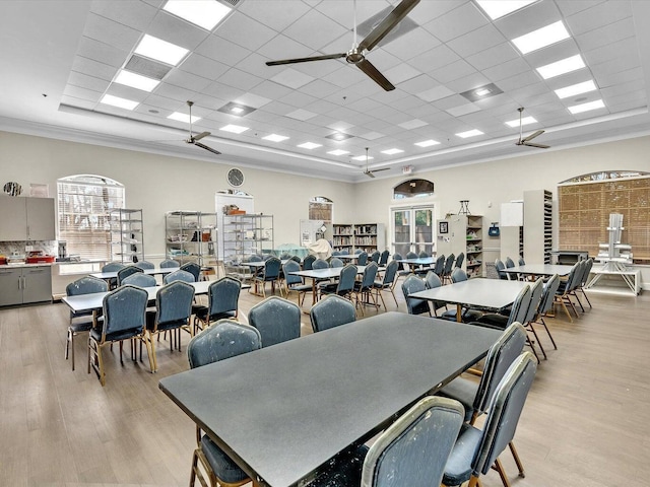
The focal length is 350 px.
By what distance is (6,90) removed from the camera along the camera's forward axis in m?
5.29

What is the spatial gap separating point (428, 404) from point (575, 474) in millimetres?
1792

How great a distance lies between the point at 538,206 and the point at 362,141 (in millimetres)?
4643

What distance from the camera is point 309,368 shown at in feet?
5.56

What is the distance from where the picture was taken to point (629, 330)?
15.8ft

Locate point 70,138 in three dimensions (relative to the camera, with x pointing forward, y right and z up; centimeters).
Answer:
(739, -535, 221)

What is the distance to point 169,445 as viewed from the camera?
2314mm

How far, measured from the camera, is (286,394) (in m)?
1.41

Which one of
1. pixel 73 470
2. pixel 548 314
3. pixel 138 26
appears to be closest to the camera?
pixel 73 470

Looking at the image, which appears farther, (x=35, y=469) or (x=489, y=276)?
(x=489, y=276)

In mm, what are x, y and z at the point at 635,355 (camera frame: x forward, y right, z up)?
(3850, 3402, -1231)

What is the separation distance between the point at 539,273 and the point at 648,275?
415 centimetres

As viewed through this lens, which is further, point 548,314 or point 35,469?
point 548,314

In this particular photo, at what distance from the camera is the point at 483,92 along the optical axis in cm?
585

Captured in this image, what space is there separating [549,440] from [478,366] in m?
1.17

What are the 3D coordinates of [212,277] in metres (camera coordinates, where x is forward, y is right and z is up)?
(9.70, -3.10, -0.94)

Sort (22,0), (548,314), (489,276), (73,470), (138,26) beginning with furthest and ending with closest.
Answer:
(489,276)
(548,314)
(138,26)
(22,0)
(73,470)

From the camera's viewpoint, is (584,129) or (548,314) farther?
(584,129)

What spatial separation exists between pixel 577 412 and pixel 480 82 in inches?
186

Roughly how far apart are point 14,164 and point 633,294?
41.6ft

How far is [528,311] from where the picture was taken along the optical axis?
3350 millimetres

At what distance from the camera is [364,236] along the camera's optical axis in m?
13.0

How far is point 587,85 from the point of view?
5.59 meters
